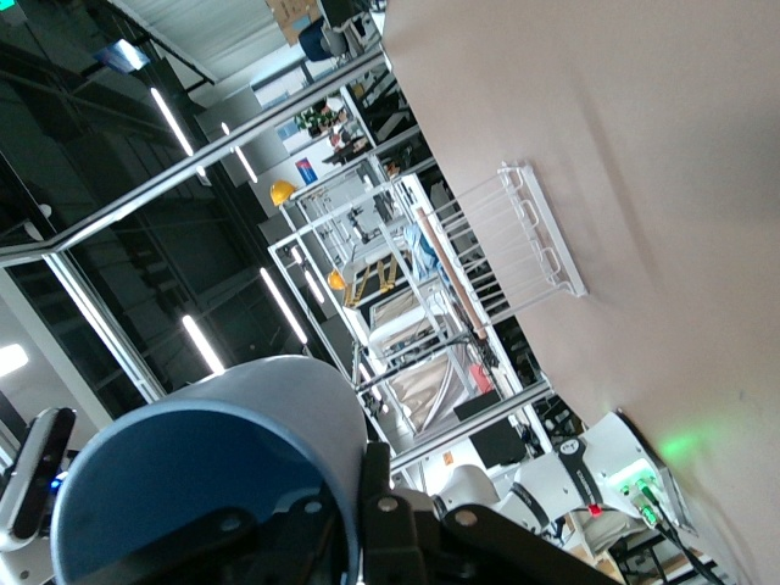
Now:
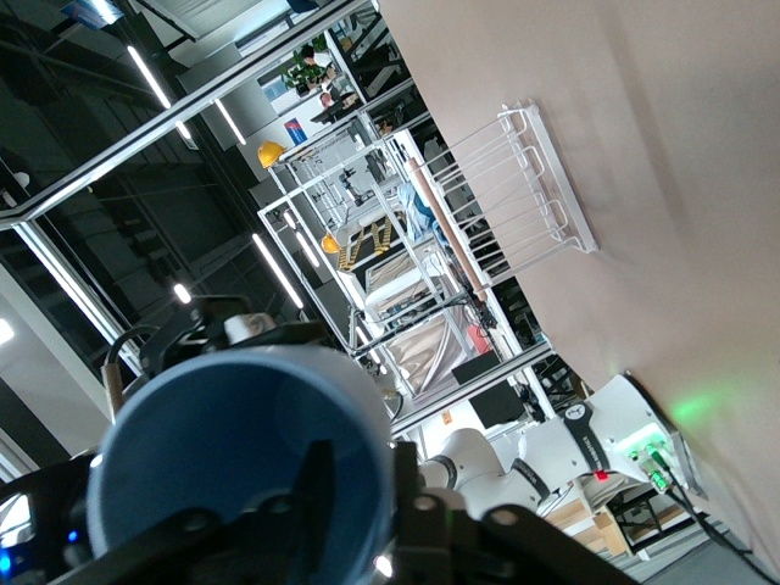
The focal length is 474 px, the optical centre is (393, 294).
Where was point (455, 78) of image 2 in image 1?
[459, 135]
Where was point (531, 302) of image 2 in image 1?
[531, 342]
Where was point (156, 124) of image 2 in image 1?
[179, 169]
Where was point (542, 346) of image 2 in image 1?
[542, 385]
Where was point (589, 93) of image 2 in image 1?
[574, 159]
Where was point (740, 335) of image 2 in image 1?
[708, 374]
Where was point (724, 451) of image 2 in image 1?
[706, 485]
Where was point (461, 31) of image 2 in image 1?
[465, 96]
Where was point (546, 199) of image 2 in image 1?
[541, 246]
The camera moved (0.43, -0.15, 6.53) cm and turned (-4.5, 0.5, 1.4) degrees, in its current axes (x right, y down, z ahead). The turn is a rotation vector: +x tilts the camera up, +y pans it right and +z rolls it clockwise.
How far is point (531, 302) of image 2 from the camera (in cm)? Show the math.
In image 1: (531, 342)
Lens distortion: small
Without the rotation = (531, 342) rotated by (4.5, -0.5, -1.4) degrees = (527, 301)
Shift in x = 527 − 531 = -4 px, too small to triangulate
Estimated depth ≈ 138.0 cm
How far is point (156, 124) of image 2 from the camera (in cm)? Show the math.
In image 1: (179, 169)
Lens distortion: small
Without the rotation = (179, 169) rotated by (4.5, -0.5, -1.4) degrees = (165, 133)
Shift in x = 165 − 156 = 9 px, too small to triangulate
Estimated depth ≈ 126.1 cm
